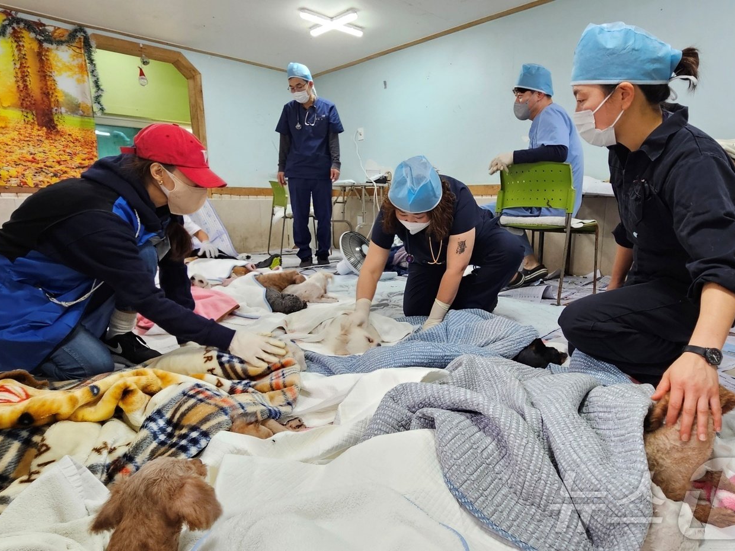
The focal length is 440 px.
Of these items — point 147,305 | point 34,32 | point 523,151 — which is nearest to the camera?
point 147,305

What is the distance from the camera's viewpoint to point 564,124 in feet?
8.30

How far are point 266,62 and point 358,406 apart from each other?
207 inches

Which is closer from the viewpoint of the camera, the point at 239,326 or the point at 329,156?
the point at 239,326

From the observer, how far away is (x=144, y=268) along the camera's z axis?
1059mm

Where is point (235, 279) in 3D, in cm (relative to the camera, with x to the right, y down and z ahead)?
(-73, 2, 242)

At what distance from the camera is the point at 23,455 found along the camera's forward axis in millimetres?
761

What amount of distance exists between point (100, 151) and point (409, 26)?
396 centimetres

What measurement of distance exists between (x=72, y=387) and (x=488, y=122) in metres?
3.81

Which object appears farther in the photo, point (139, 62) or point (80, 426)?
point (139, 62)

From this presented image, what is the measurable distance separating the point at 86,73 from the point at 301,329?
4098 mm

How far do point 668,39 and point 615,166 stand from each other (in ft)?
8.57

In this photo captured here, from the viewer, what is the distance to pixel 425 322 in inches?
67.8

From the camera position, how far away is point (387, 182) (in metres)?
4.54

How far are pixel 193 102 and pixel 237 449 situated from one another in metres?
5.02

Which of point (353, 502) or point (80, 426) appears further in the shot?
point (80, 426)

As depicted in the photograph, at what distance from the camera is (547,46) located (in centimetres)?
350

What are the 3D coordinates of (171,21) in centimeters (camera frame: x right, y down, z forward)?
(-183, -238, 410)

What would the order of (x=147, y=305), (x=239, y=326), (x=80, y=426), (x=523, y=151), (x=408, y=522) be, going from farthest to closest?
(x=523, y=151) → (x=239, y=326) → (x=147, y=305) → (x=80, y=426) → (x=408, y=522)

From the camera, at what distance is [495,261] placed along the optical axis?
1.85 m

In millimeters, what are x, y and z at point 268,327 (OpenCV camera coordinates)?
(-406, 216, 1803)

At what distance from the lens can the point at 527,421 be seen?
2.31 feet

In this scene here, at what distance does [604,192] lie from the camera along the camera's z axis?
2.87 meters
